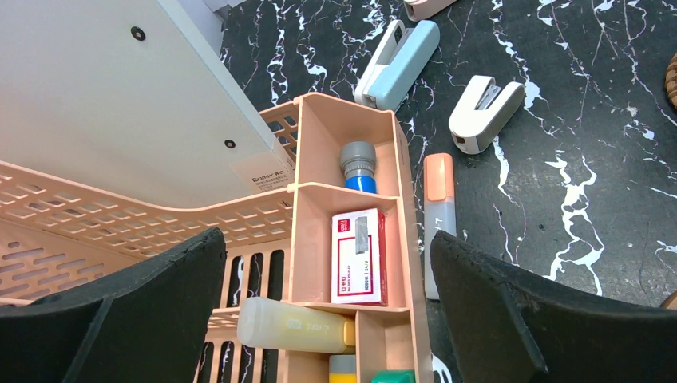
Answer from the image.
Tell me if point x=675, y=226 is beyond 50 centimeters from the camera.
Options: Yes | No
No
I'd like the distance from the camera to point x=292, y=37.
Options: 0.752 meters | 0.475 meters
0.475 meters
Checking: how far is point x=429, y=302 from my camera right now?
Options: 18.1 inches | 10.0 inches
10.0 inches
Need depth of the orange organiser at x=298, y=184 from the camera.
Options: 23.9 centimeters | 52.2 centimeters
23.9 centimeters
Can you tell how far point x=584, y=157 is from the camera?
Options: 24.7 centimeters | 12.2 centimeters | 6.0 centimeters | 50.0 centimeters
24.7 centimeters
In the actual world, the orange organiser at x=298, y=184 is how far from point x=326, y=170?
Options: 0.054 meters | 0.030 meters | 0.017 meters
0.054 meters
